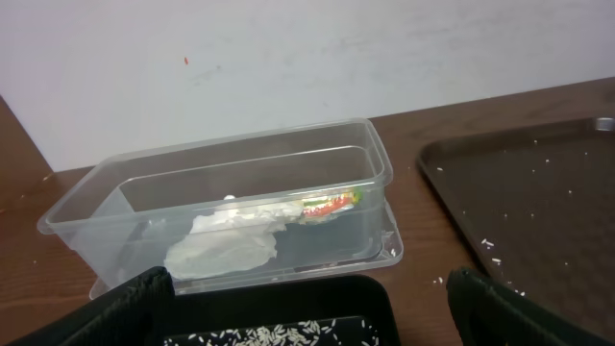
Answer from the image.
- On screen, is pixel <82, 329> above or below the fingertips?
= below
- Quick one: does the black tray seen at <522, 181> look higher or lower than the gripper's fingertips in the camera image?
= higher
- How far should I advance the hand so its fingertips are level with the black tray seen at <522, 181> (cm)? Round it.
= 26
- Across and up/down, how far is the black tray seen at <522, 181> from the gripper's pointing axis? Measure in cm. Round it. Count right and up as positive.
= [26, -10]
